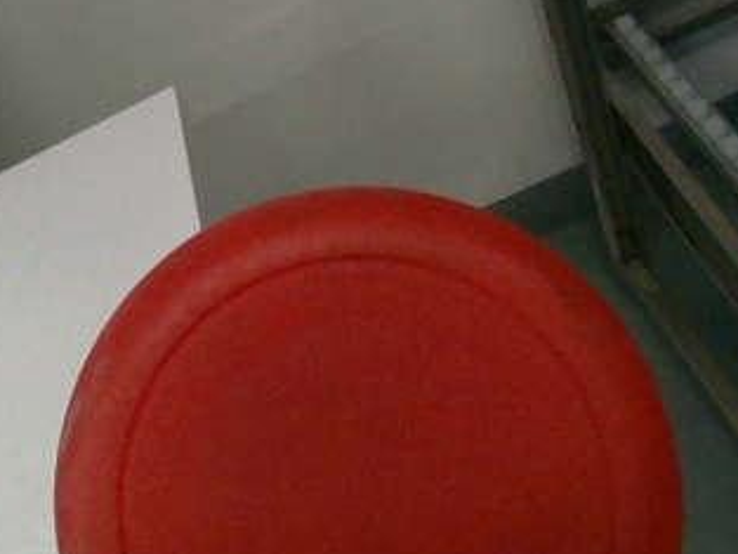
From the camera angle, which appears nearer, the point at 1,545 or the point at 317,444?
the point at 317,444

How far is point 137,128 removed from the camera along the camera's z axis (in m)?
0.771

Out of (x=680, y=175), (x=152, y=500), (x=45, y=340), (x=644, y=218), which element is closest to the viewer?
(x=152, y=500)

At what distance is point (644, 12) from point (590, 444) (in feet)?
4.238

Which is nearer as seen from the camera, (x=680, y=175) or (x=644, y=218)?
(x=680, y=175)

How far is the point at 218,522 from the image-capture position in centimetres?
6.4

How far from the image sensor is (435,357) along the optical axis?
0.214ft

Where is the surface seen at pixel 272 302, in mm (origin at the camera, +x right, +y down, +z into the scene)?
(-7, 2, 64)

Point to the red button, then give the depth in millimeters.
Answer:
(373,472), 66 millimeters

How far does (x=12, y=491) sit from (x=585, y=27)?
31.63 inches

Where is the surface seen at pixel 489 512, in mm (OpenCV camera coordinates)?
(8, 16, 66)

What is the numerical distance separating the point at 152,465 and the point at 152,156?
70.2cm

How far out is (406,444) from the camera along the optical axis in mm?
66

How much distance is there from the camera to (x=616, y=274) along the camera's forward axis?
1.402m

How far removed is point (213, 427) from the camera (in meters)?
0.064

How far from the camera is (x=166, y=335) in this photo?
64 mm

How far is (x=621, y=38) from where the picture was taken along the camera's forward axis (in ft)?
4.056

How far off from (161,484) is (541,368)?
2.7 centimetres
